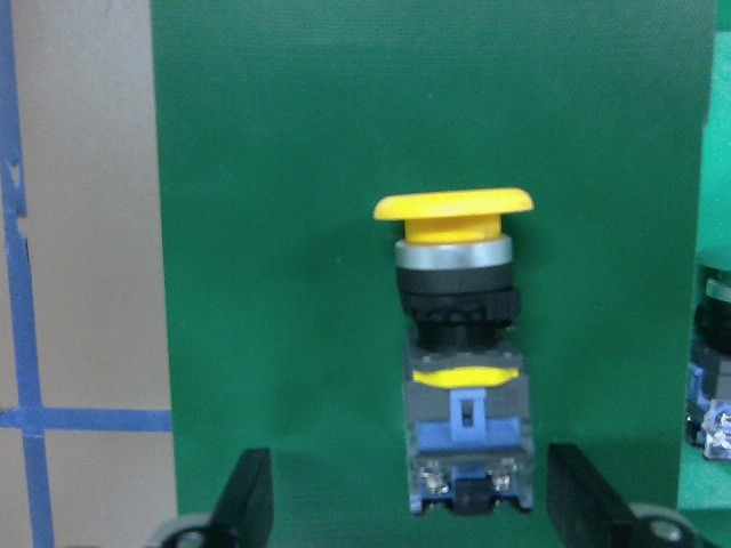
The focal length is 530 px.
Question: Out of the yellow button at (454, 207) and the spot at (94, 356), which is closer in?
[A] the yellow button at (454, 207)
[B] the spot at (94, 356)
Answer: A

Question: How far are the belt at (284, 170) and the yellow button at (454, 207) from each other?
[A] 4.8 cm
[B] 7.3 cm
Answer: A

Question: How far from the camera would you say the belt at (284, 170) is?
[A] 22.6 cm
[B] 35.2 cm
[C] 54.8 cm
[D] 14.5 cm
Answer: D

